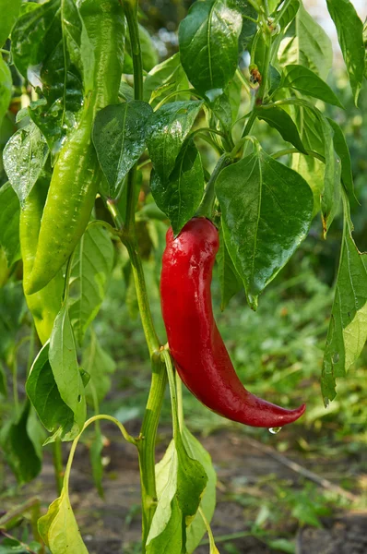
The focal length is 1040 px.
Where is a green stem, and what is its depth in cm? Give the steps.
Pixel: (151, 442)
Edge pixels: (144, 547), (157, 352)
Size in pixels = √((157 − 144)² + (547 − 352)²) = 195 px
Real size ≈ 13.3 cm
Distance = focal length × real size ÷ size in pixels = 1040 × 13.3 ÷ 195 = 70.9 cm
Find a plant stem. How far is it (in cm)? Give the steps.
Pixel: (144, 307)
Edge pixels: (129, 0), (144, 550)
Size in pixels = √((144 − 129)² + (550 − 0)²) = 550 px
Real size ≈ 37.1 cm
Distance = focal length × real size ÷ size in pixels = 1040 × 37.1 ÷ 550 = 70.2 cm
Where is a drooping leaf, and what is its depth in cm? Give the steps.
Pixel: (262, 217)
Edge pixels: (254, 307), (264, 152)
Size in pixels = √((264 − 254)² + (307 − 152)²) = 155 px
Real size ≈ 9.0 cm
Distance = focal length × real size ÷ size in pixels = 1040 × 9.0 ÷ 155 = 60.4 cm
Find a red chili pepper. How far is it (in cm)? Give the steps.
Pixel: (205, 333)
Edge pixels: (168, 230), (240, 422)
Size in pixels = √((240 − 168)² + (422 − 230)²) = 205 px
Real size ≈ 13.3 cm
Distance = focal length × real size ÷ size in pixels = 1040 × 13.3 ÷ 205 = 67.5 cm
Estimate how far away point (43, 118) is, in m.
0.607
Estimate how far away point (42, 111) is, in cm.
60.4
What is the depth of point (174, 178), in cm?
62.5
